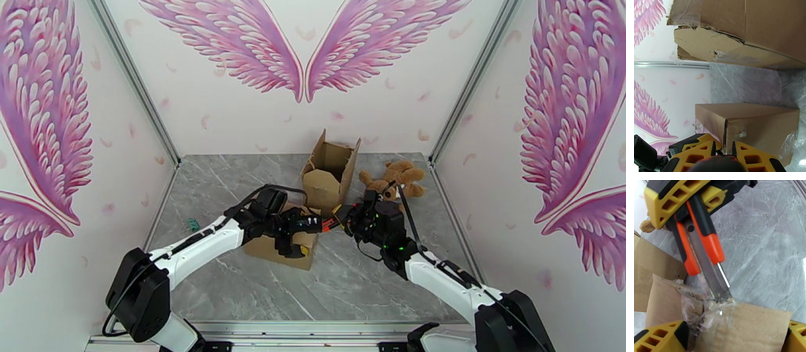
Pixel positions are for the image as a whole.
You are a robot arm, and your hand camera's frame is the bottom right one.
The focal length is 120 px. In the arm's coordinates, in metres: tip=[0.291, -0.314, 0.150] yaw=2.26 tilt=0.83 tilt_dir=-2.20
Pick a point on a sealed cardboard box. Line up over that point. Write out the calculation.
Sealed cardboard box: at (747, 327)
Where the gripper would land: (736, 327)
Offset right in the image ≈ 0.012 m
Offset up in the image ≈ 0.003 m
Image right, in the arm's axes = (cos(yaw), sin(yaw)) = (cos(2.26), sin(2.26)) = (-0.636, 0.772)
Image up, in the arm's axes = (-sin(yaw), cos(yaw)) = (-0.772, -0.636)
Move = offset right × image right + offset up × image up = 0.012 × (-0.636, 0.772) + 0.003 × (-0.772, -0.636) = (-0.010, 0.007) m
New position = tip + move = (0.291, -0.314) + (-0.010, 0.007) = (0.281, -0.307) m
Distance to move = √((-0.010)² + 0.007²) = 0.012 m
Already lined up (within 0.02 m)? 0.012 < 0.02, so yes
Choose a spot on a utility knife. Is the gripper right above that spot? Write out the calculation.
Utility knife: at (703, 247)
Where the gripper would land: (736, 327)
Offset right in the image ≈ -0.015 m
Offset up in the image ≈ 0.057 m
Image right, in the arm's axes = (cos(yaw), sin(yaw)) = (cos(2.26), sin(2.26)) = (-0.636, 0.772)
Image up, in the arm's axes = (-sin(yaw), cos(yaw)) = (-0.772, -0.636)
Move = offset right × image right + offset up × image up = -0.015 × (-0.636, 0.772) + 0.057 × (-0.772, -0.636) = (-0.034, -0.048) m
New position = tip + move = (0.291, -0.314) + (-0.034, -0.048) = (0.257, -0.362) m
Distance to move = √((-0.034)² + (-0.048)²) = 0.059 m
Lined up (within 0.02 m)? 0.059 ≥ 0.02, so no
